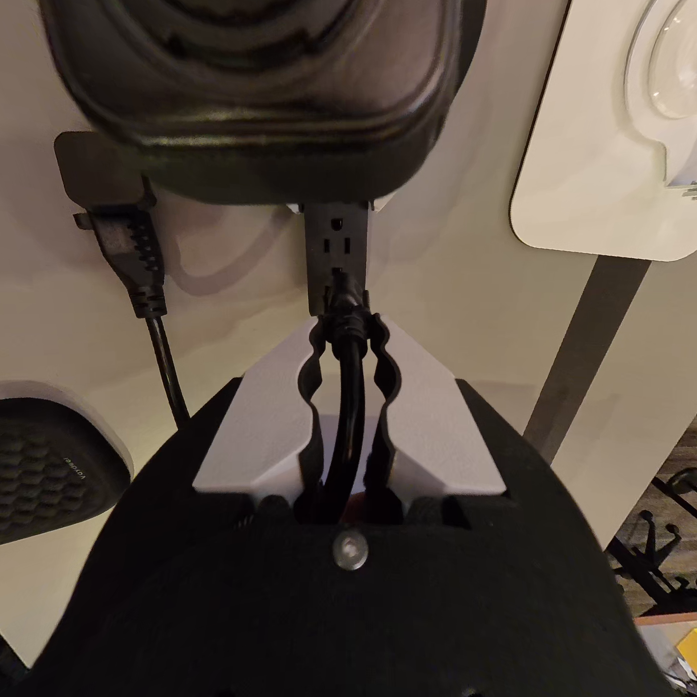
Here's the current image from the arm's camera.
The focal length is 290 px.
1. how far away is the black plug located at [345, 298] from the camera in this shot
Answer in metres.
The depth is 0.133 metres.
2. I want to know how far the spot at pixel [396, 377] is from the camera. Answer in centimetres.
Its depth is about 9.5 centimetres.
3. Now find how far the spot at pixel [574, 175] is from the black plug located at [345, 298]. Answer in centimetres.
I'd say 18.9 centimetres.
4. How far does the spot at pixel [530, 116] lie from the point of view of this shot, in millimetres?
The spot at pixel [530, 116] sits about 183 millimetres away.
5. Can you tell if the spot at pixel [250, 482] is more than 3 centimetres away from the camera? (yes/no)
Yes
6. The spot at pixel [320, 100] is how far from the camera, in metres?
Somewhere near 0.032 metres.
